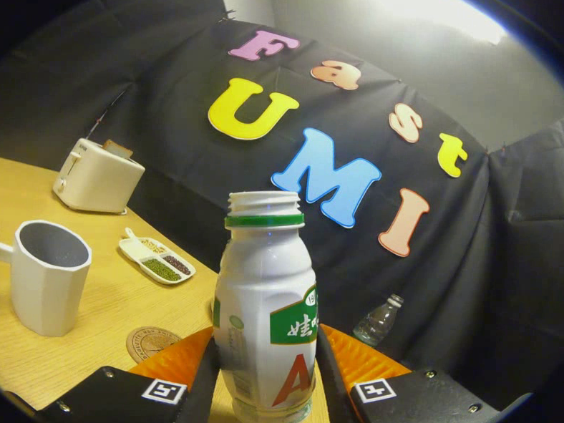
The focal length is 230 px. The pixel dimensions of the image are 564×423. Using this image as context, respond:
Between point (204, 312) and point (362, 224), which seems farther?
point (362, 224)

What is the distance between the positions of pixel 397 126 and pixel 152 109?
1102 millimetres

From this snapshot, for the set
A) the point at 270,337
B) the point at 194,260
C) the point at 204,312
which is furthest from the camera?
the point at 194,260

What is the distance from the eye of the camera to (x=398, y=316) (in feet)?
2.466

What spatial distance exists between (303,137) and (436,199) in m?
0.624

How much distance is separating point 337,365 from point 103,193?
627 millimetres

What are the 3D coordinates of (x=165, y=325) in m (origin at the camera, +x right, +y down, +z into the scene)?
(-0.155, 0.170, 0.249)

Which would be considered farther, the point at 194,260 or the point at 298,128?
the point at 298,128

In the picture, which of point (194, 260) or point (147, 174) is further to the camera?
point (147, 174)

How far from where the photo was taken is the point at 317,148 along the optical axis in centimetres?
85.0

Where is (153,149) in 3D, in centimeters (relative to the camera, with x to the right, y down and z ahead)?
(-52.8, -31.4, 84.7)

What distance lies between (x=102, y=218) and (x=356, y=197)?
814 mm

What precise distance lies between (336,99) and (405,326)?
1.098 m

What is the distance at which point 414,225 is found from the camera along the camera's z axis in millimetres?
826

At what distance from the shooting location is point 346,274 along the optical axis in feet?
2.595

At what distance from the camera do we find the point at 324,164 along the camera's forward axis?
2.761 feet

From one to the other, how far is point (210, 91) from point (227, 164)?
44.3 cm

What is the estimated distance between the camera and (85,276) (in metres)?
0.139

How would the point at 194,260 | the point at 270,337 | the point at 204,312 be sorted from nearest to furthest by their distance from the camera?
the point at 270,337
the point at 204,312
the point at 194,260

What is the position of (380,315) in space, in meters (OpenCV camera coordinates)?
(0.177, 0.205, 0.351)

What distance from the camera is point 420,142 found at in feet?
2.889

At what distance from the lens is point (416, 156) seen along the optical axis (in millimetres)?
868

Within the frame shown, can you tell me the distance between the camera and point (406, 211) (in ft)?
2.730
